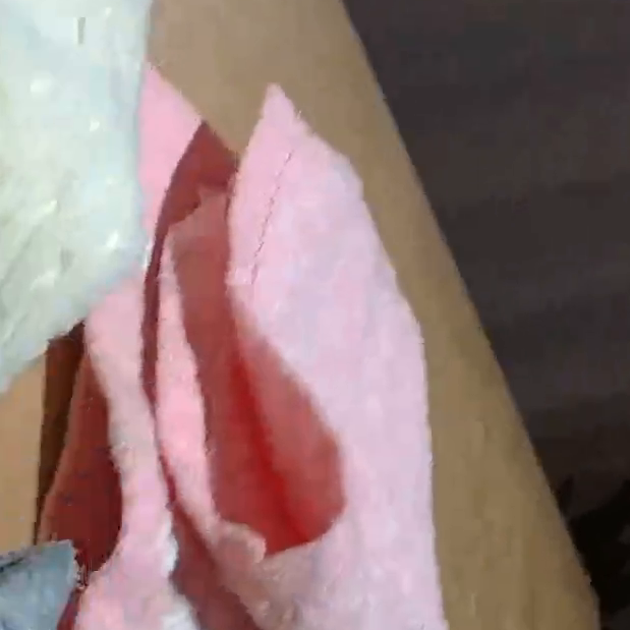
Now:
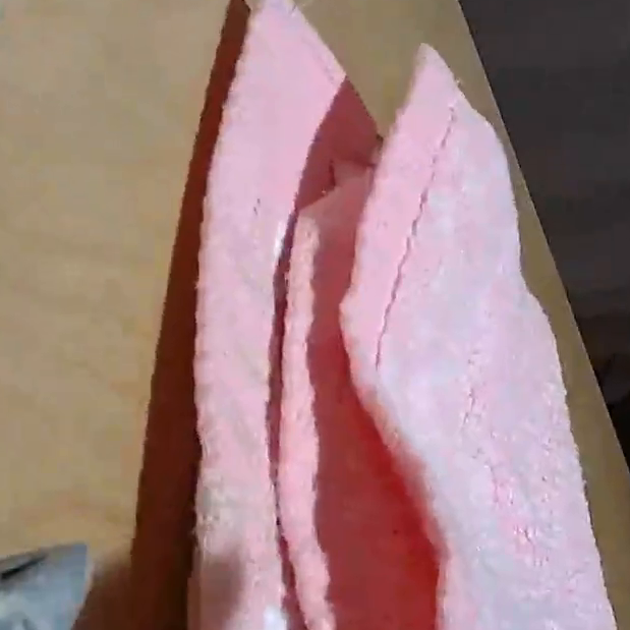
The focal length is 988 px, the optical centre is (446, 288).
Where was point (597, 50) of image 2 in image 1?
[541, 183]
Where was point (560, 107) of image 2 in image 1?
[511, 235]
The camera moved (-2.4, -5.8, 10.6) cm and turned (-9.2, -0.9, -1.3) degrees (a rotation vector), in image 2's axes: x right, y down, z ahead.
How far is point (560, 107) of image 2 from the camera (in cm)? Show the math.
Match in image 1: (511, 235)
Lens distortion: small
Corrected for the turn = (511, 235) rotated by (9.2, 0.9, 1.3) degrees = (531, 75)
Disparity in y = 75 - 107 = -32 px
Pixels from centre = 75 - 288 = -213 px
Depth = (focal length * move down - pixels from centre * move ahead) / disparity = (988 * (-5.8) - (-213) * 10.6) / (-32) = (-5730.4 - (-2257.8)) / (-32) = -3472.6 / (-32) = 108.5 cm
